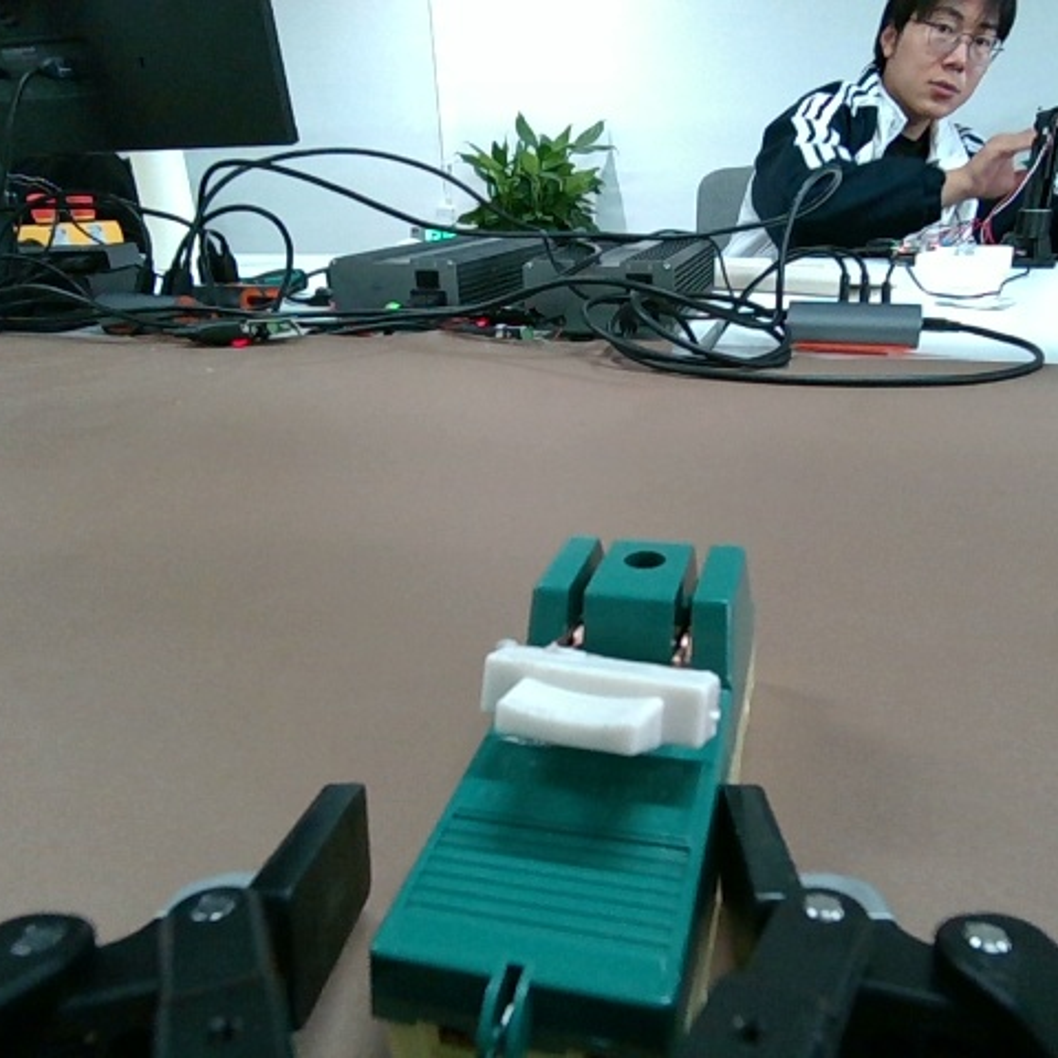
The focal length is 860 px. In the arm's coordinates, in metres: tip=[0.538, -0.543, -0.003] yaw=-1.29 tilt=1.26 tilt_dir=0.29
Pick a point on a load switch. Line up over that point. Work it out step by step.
Load switch: pixel (571, 882)
Spot straight below the gripper: (556, 862)
Gap right in the picture ≈ 0.005 m
Gap up in the picture ≈ -0.033 m
Picture right, in the arm's axes = (cos(yaw), sin(yaw)) = (cos(-1.29), sin(-1.29)) = (0.277, -0.961)
Picture up, in the arm's axes = (-sin(yaw), cos(yaw)) = (0.961, 0.277)
Move = gap right · picture right + gap up · picture up = 0.005 · (0.277, -0.961) + (-0.033) · (0.961, 0.277) = (-0.030, -0.014) m
Target = tip + move = (0.538, -0.543) + (-0.030, -0.014) = (0.508, -0.557) m
Length of the move = √((-0.030)² + (-0.014)²) = 0.033 m
Lined up before moving (within 0.02 m)? 0.033 ≥ 0.02, so no
